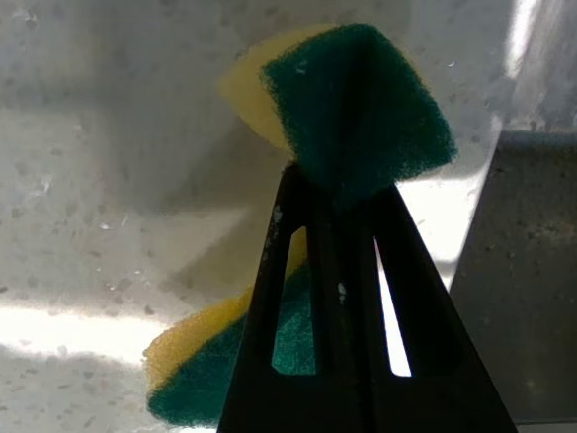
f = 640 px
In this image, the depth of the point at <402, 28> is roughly 5 inches.
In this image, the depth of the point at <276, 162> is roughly 6 inches.
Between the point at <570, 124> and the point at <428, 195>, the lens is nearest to the point at <428, 195>.
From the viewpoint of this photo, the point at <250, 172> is 6 inches away.
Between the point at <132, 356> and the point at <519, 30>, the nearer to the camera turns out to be the point at <519, 30>.
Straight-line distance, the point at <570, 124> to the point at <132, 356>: 13 inches.
